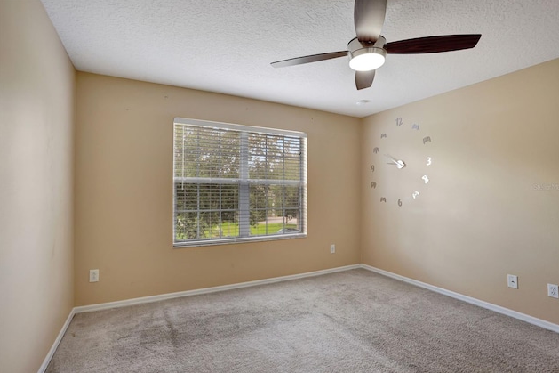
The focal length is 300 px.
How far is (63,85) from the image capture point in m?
2.52

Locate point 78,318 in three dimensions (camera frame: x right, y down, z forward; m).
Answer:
(-1.88, 1.23, 2.82)

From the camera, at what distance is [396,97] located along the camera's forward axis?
376 cm

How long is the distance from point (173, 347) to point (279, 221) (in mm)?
2137

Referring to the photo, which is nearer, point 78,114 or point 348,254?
point 78,114

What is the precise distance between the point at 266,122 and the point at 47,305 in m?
2.91

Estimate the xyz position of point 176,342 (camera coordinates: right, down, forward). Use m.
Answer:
(-0.82, 1.24, 2.38)

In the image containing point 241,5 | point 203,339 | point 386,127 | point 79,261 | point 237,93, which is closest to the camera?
point 241,5

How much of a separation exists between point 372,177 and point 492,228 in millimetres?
1778

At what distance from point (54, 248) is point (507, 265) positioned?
4047 millimetres

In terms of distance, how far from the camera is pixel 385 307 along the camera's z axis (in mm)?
3104

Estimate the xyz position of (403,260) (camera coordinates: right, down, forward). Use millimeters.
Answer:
(1691, 1003, 4061)

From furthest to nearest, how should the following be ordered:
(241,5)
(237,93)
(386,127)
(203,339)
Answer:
(386,127)
(237,93)
(203,339)
(241,5)

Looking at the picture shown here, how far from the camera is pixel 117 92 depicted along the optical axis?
3154mm

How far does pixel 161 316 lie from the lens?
2863 mm

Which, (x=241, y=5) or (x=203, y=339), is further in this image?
(x=203, y=339)

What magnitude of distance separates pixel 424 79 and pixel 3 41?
3341 millimetres

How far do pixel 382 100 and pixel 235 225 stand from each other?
2.49 meters

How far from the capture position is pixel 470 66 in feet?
9.21

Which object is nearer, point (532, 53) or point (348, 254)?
point (532, 53)

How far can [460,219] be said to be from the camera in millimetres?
3384

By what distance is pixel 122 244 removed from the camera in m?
3.15

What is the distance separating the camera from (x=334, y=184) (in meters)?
4.54
